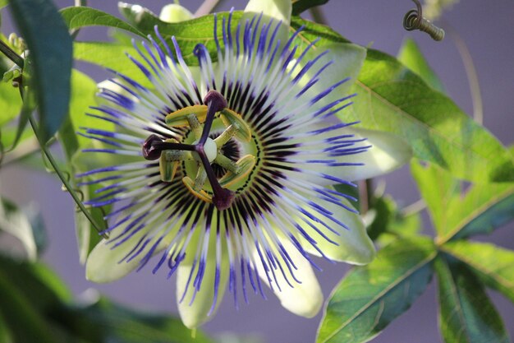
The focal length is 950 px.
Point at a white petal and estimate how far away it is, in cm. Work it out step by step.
Pixel: (364, 160)
Edges: (296, 166), (410, 148)
Size in pixels = sqrt((410 - 296)^2 + (166 - 148)^2) = 115 px
Physical size: about 2.7 cm
Distance = focal length * physical size / size in pixels = 950 * 2.7 / 115 = 22.3 cm
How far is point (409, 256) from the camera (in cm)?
27.6
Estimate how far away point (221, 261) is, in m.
0.232
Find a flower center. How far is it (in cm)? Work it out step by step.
Pixel: (204, 150)
Edges: (189, 106), (225, 209)
Size in pixels = sqrt((225 - 189)^2 + (209 - 106)^2) = 109 px
Physical size: about 2.5 cm
Distance = focal length * physical size / size in pixels = 950 * 2.5 / 109 = 21.8 cm
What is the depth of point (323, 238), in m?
0.227
